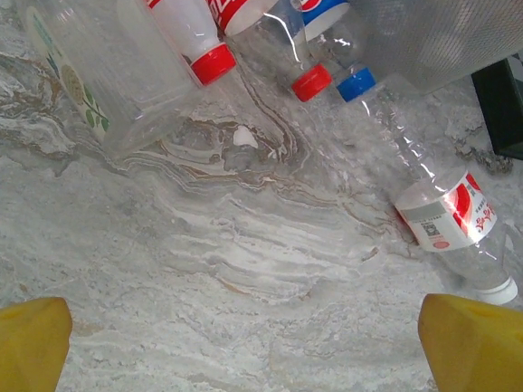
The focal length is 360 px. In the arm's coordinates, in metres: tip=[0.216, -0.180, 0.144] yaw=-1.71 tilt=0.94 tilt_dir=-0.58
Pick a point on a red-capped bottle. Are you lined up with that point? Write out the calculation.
Red-capped bottle: at (180, 13)
Going straight down, the gripper lands at: (126, 319)
Offset right in the picture ≈ 0.005 m
Offset up in the picture ≈ 0.194 m
Picture right, in the arm's axes = (cos(yaw), sin(yaw)) = (cos(-1.71), sin(-1.71)) = (-0.139, -0.990)
Picture up, in the arm's axes = (-sin(yaw), cos(yaw)) = (0.990, -0.139)
Move = offset right × picture right + offset up × picture up = 0.005 × (-0.139, -0.990) + 0.194 × (0.990, -0.139) = (0.191, -0.032) m
New position = tip + move = (0.216, -0.180) + (0.191, -0.032) = (0.407, -0.212) m
Distance to move = √(0.191² + (-0.032)²) = 0.194 m
Lined up (within 0.02 m)? 0.194 ≥ 0.02, so no
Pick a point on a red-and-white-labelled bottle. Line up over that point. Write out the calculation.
Red-and-white-labelled bottle: at (444, 215)
Going straight down, the gripper lands at: (126, 319)
Offset right in the picture ≈ 0.238 m
Offset up in the picture ≈ 0.081 m
Picture right, in the arm's axes = (cos(yaw), sin(yaw)) = (cos(-1.71), sin(-1.71)) = (-0.139, -0.990)
Picture up, in the arm's axes = (-sin(yaw), cos(yaw)) = (0.990, -0.139)
Move = offset right × picture right + offset up × picture up = 0.238 × (-0.139, -0.990) + 0.081 × (0.990, -0.139) = (0.047, -0.247) m
New position = tip + move = (0.216, -0.180) + (0.047, -0.247) = (0.263, -0.427) m
Distance to move = √(0.047² + (-0.247)²) = 0.251 m
Lined up before the move (within 0.02 m)? 0.251 ≥ 0.02, so no
